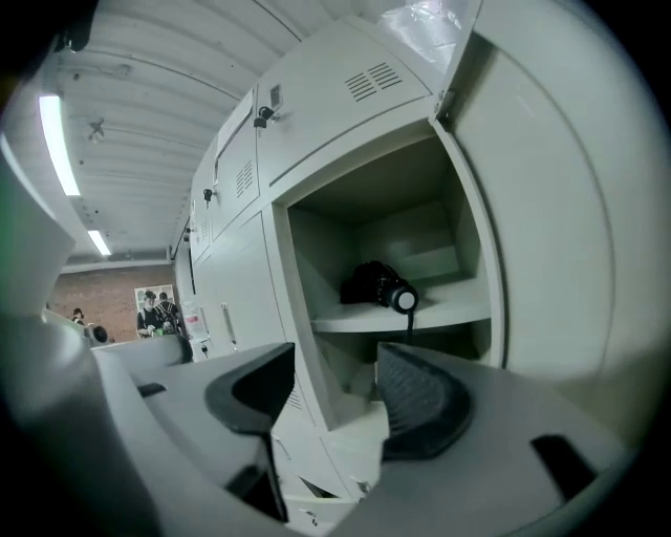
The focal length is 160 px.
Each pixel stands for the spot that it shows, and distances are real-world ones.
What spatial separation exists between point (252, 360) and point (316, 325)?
213mm

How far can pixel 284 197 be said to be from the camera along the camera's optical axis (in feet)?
0.753

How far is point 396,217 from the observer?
1.721ft

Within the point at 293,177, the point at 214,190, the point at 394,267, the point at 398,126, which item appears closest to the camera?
the point at 398,126

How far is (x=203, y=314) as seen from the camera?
19.37 inches

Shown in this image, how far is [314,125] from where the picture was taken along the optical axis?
184mm

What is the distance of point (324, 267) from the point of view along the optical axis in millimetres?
382

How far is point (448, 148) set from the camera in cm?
11.2

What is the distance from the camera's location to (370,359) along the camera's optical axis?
42.0 centimetres

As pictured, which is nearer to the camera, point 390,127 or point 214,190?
point 390,127

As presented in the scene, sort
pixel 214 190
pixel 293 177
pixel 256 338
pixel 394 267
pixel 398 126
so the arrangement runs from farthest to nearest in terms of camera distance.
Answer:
pixel 394 267 → pixel 214 190 → pixel 256 338 → pixel 293 177 → pixel 398 126

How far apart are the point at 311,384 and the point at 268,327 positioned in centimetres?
12.1

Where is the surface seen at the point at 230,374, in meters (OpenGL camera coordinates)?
(-0.040, -0.041, -0.046)

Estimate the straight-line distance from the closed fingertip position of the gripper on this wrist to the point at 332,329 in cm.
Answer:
15.7

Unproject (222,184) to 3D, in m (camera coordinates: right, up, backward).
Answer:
(-0.306, 0.222, -0.346)

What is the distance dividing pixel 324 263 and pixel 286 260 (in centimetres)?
15.8

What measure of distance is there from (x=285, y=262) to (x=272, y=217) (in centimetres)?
7.6

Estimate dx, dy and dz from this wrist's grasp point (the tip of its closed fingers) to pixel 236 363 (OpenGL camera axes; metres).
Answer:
(-0.036, 0.011, 0.051)

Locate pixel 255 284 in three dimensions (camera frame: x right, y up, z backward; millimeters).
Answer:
(-147, -34, -269)

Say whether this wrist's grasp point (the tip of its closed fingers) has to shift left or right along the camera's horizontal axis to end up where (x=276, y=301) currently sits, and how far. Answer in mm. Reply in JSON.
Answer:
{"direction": "left", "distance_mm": 89}

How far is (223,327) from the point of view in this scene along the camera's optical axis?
1.243 feet

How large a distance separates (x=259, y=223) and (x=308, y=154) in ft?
0.456

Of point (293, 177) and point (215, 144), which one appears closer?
point (293, 177)

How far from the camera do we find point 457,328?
385 millimetres

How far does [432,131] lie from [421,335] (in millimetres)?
514

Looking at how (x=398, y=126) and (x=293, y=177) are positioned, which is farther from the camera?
(x=293, y=177)

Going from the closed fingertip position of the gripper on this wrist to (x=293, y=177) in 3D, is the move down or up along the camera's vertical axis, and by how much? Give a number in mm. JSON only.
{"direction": "up", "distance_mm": 182}
